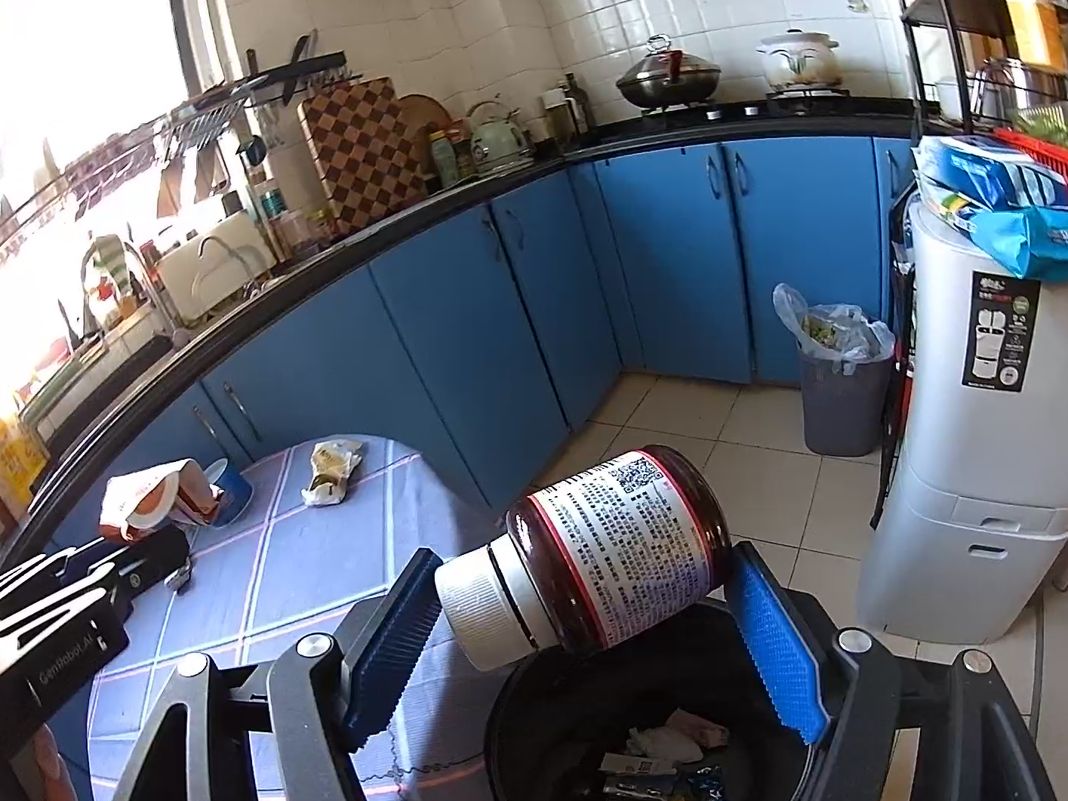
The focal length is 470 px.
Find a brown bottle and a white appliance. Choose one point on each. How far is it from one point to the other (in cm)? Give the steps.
Brown bottle: pixel (615, 548), depth ~ 9.7 cm
White appliance: pixel (967, 466), depth ~ 43.0 cm
Difference in the image plane ~ 47.1 cm
Depth difference = 43.0 - 9.7 = 33.3 cm
Straight-line distance = sqrt(difference in the image plane**2 + depth difference**2) = sqrt(47.1**2 + 33.3**2) = 57.7 cm
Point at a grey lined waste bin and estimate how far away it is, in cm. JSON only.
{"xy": [841, 408], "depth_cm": 96.7}
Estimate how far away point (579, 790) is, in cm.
36.6
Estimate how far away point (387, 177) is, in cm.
110.0
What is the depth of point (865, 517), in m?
0.90
